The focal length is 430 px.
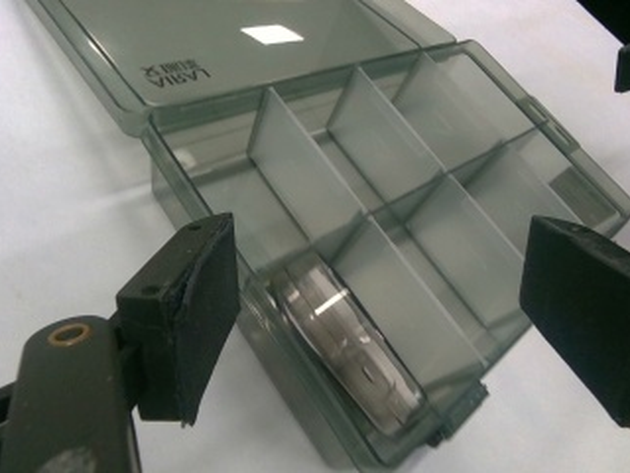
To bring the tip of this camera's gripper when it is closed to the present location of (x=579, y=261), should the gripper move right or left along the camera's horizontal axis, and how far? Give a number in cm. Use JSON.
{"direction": "right", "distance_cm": 2.9}

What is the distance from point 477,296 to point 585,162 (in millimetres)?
106

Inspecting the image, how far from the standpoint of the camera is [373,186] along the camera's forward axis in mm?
211

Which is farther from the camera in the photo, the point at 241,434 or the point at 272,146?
the point at 272,146

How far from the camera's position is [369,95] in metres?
0.19

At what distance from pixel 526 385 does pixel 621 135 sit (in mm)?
258

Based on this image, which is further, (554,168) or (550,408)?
(554,168)

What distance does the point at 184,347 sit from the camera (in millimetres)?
70

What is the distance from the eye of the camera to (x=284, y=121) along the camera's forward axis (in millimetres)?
164

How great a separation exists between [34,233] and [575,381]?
23.4 cm

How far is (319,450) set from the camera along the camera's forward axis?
142 mm

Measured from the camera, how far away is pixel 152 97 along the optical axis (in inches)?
6.82

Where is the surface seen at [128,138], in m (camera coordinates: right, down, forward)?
(-0.078, -0.041, 0.183)

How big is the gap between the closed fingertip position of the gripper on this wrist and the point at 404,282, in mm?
40

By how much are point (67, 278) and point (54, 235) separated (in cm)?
1.8

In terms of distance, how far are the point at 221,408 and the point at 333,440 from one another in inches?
1.52

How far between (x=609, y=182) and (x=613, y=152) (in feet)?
0.40

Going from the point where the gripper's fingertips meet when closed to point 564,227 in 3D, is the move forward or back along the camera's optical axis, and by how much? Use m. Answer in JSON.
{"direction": "back", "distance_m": 0.034}

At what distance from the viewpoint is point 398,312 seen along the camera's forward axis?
155 millimetres

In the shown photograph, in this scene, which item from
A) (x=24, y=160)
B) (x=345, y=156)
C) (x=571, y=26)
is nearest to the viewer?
(x=24, y=160)

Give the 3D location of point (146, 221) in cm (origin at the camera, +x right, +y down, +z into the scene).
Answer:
(-6.5, -0.6, 16.7)

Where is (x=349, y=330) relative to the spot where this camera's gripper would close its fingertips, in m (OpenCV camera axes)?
(-0.006, 0.020, 0.008)

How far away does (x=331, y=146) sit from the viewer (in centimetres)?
21.8

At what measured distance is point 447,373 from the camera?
0.476ft

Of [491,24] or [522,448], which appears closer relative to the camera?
[522,448]

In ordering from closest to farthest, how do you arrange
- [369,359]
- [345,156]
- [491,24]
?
[369,359] < [345,156] < [491,24]

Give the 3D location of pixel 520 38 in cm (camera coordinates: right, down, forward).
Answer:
(17.5, -16.9, 35.2)
